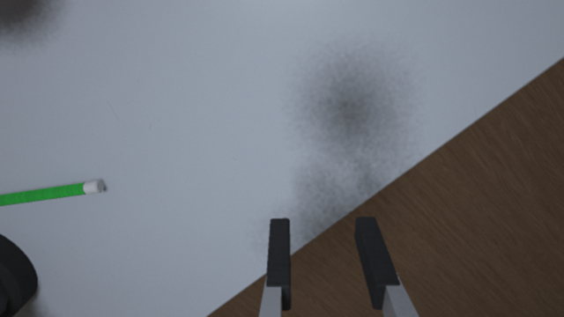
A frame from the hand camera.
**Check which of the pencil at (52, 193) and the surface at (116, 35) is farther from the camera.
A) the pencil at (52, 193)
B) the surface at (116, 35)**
A) the pencil at (52, 193)

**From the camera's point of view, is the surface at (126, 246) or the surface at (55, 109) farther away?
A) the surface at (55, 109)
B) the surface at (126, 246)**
B) the surface at (126, 246)

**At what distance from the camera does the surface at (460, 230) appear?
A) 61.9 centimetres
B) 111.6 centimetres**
B) 111.6 centimetres

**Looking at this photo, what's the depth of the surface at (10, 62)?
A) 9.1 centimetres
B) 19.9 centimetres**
B) 19.9 centimetres

